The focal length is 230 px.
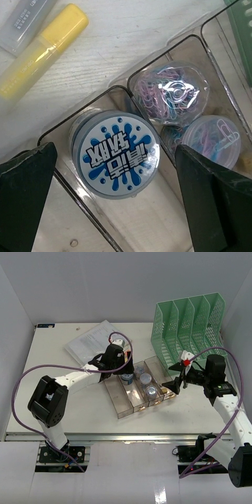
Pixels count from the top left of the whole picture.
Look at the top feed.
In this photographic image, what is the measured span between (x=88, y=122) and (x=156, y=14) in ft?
0.49

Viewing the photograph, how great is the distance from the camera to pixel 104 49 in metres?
0.22

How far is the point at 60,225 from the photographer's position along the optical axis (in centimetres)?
22.7

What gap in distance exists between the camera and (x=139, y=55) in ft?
0.77

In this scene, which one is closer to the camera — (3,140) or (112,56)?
(3,140)

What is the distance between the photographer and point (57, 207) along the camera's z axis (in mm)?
224

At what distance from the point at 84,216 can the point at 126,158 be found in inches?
4.25

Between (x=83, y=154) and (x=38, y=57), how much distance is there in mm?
97

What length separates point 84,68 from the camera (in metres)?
0.22

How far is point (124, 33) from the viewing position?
22.7 centimetres

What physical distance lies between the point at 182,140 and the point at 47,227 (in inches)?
6.16

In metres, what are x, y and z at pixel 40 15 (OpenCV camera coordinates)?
(-0.073, -0.094, 0.190)

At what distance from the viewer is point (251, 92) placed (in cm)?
28.7

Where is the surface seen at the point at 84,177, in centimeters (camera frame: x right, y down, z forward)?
(-2.8, 3.5, 15.6)

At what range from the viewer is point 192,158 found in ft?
0.38

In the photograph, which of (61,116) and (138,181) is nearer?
(138,181)

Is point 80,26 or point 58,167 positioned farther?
point 58,167
